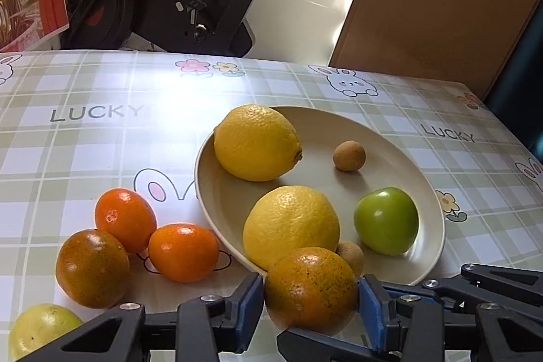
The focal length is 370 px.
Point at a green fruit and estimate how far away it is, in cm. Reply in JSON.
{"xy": [386, 214], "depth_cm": 24.4}
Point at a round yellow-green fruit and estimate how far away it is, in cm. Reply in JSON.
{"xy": [295, 216], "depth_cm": 19.7}
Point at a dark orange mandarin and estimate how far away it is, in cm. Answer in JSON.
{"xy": [122, 212], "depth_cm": 19.3}
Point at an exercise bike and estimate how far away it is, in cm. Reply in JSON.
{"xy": [108, 5], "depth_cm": 89.4}
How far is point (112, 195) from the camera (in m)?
0.197
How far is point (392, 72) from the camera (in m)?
0.661
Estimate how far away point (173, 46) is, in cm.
101.5
